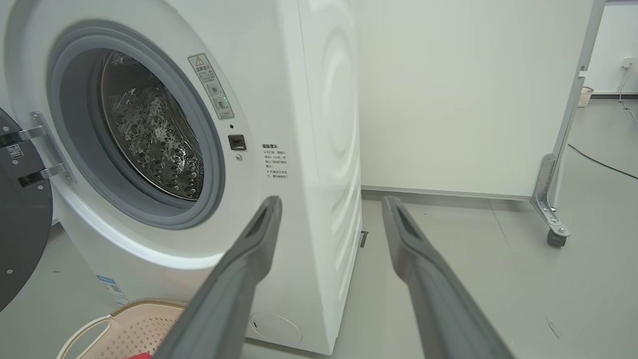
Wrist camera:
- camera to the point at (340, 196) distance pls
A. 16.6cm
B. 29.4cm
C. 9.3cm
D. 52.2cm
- D.
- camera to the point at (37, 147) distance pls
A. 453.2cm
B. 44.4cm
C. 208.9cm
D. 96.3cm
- B.
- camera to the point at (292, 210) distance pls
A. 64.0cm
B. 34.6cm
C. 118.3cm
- B.
